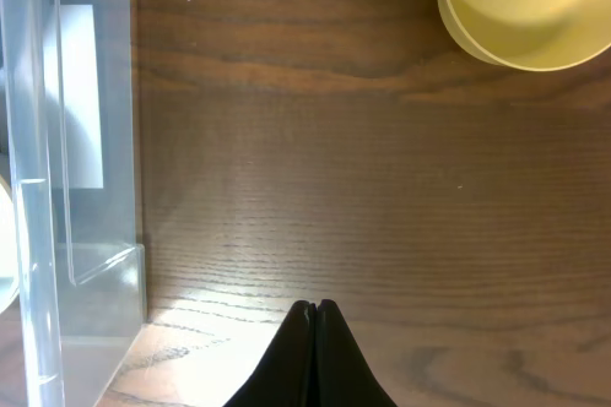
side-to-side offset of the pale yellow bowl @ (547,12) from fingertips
My estimate is 158 mm to the right.
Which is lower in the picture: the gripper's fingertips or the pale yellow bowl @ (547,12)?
In the picture, the gripper's fingertips appear lower than the pale yellow bowl @ (547,12).
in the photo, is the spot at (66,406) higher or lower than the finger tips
In the photo, the spot at (66,406) appears lower than the finger tips.
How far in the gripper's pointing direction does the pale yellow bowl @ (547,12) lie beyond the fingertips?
219 mm in the pointing direction.
